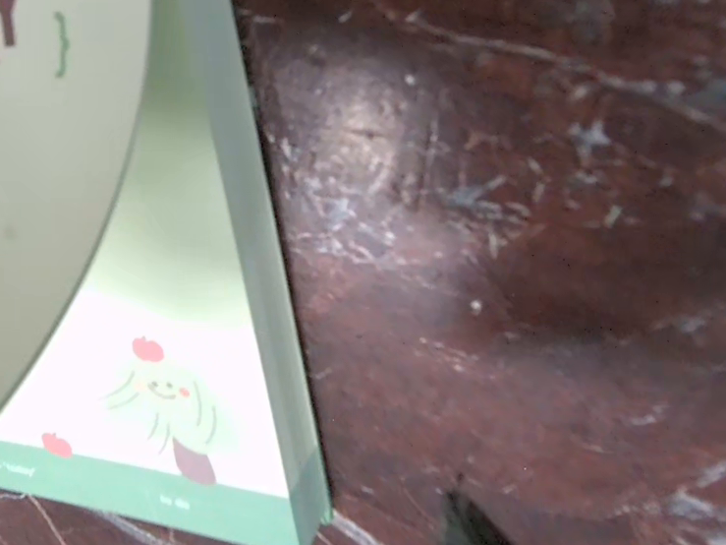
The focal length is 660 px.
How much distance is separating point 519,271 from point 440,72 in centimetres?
3.3

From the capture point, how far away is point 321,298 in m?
0.123

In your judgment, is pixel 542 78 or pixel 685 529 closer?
pixel 542 78

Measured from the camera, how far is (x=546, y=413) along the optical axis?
130 mm

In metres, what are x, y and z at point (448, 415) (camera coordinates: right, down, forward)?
(0.014, 0.023, 0.134)

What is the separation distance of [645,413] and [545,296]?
2.5 cm

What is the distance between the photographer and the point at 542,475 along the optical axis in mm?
138

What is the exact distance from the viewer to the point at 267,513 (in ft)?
0.448

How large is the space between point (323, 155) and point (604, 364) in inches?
2.12

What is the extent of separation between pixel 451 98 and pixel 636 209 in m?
0.029

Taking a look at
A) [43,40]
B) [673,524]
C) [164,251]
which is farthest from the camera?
[673,524]

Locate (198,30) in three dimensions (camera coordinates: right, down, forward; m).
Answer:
(-0.022, -0.031, 0.085)

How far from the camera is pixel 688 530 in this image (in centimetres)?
13.9

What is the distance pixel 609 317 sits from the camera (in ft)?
0.381

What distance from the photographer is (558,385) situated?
0.126 meters

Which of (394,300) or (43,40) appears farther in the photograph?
(394,300)

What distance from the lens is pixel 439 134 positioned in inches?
4.01

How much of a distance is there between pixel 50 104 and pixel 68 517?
13.9cm

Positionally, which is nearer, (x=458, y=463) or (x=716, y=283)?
(x=716, y=283)

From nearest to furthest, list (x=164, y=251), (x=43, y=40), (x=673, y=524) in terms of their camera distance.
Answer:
(x=43, y=40) → (x=164, y=251) → (x=673, y=524)

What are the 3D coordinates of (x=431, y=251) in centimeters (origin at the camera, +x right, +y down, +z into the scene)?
(1.0, -0.4, 11.4)

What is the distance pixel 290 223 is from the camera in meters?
0.115

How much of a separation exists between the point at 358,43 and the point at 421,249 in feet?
0.111
